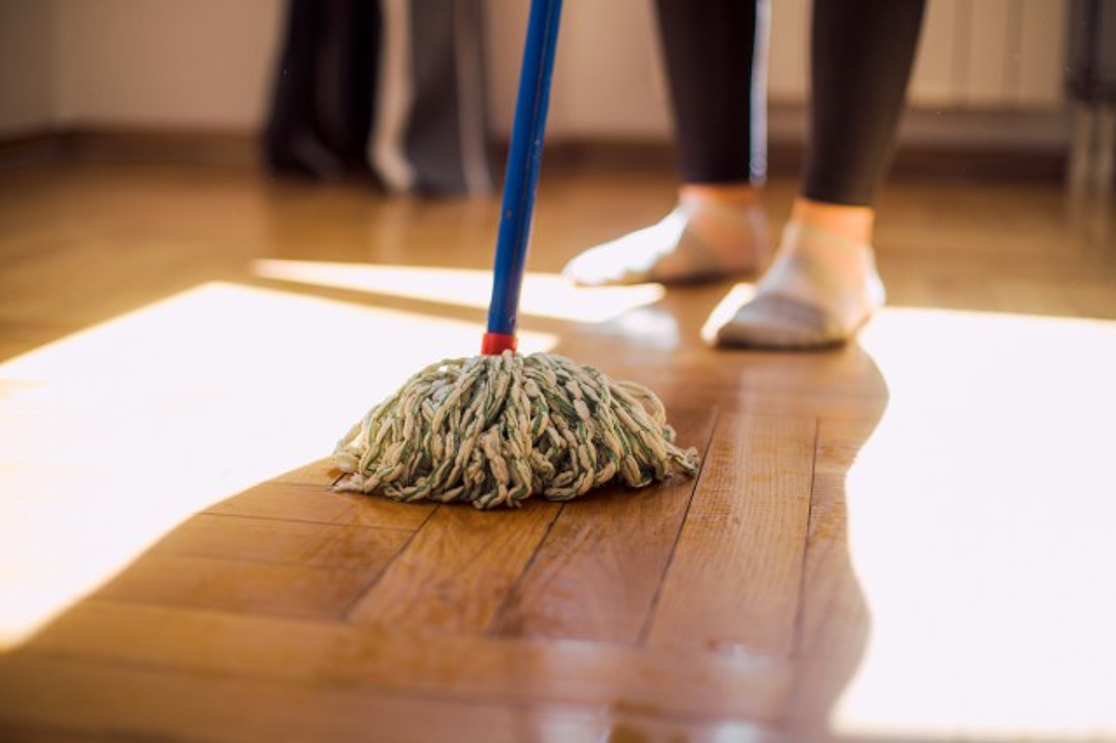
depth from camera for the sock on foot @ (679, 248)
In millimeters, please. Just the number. 2159
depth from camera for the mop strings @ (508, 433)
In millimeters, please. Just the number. 1526
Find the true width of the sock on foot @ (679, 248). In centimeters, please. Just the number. 7.2
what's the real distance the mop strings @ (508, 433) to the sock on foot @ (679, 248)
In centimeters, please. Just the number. 67.4
